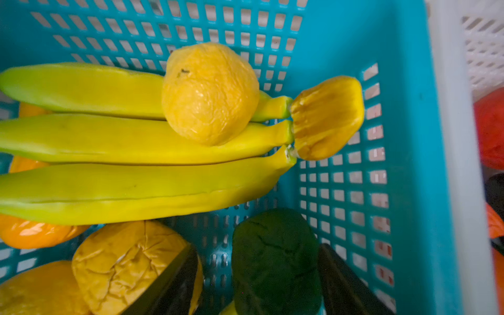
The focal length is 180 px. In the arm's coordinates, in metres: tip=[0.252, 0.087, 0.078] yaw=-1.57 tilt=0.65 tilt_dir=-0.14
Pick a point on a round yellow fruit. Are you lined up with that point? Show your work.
Round yellow fruit: pixel (210, 92)
Where the gripper would land if lowered straight down: (256, 253)
Offset right in the image ≈ -0.023 m
Offset up in the image ≈ 0.075 m
Image right, in the arm's axes = (cos(yaw), sin(yaw)) = (cos(-1.57), sin(-1.57)) = (0.001, -1.000)
Image up, in the arm's axes = (-sin(yaw), cos(yaw)) = (1.000, 0.001)
Move = offset right · image right + offset up · image up = -0.023 · (0.001, -1.000) + 0.075 · (1.000, 0.001) = (0.075, 0.023) m
Target = tip + move = (0.252, 0.087) + (0.075, 0.023) = (0.327, 0.110) m
Length of the move = √(0.075² + 0.023²) = 0.078 m
Lined up (within 0.02 m)? 0.078 ≥ 0.02, so no
